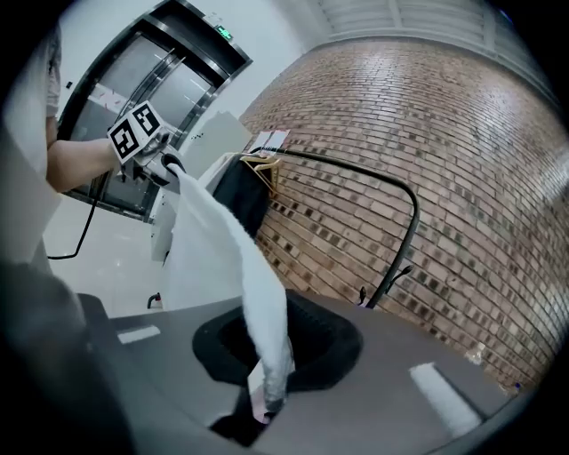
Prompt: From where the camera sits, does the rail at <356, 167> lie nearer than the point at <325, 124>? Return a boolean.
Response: True

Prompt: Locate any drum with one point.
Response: Can't see any drum

